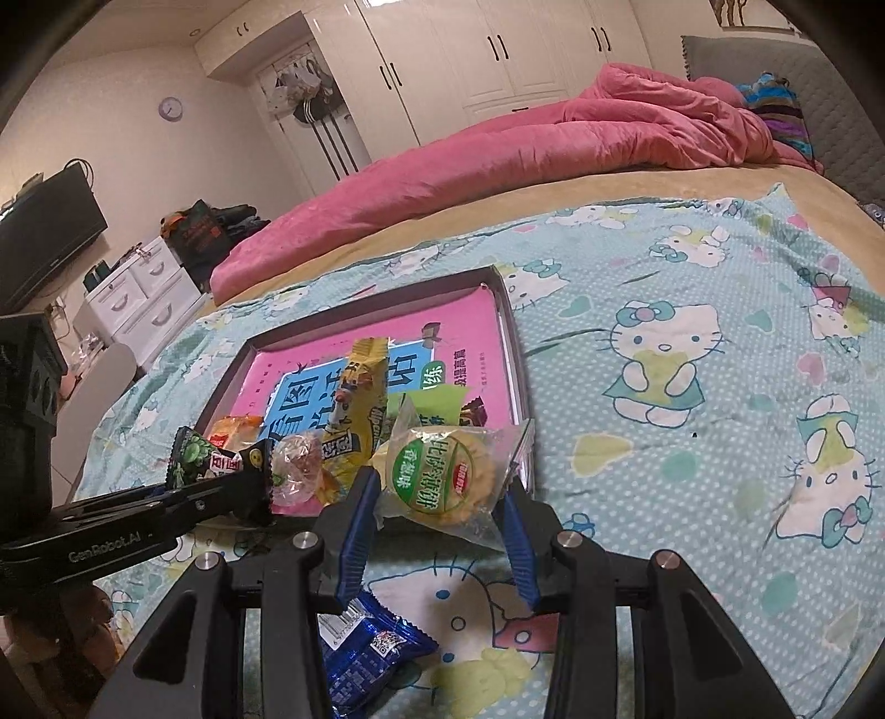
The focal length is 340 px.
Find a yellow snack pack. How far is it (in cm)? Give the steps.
Position in the image: (352, 435)
Endpoints: (338, 483), (378, 338)
Size in pixels = sqrt((378 - 338)**2 + (483 - 338)**2) = 150 px
Real size ~ 8.7 cm
Distance from the camera = focal length * real size / size in pixels = 340 * 8.7 / 150 = 19.7 cm
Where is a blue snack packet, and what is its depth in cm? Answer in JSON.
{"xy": [364, 642], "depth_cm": 12.3}
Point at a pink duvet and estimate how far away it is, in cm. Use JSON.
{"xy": [530, 146], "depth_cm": 52.4}
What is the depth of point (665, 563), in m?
0.061
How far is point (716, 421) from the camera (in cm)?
15.0
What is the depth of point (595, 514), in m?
0.151
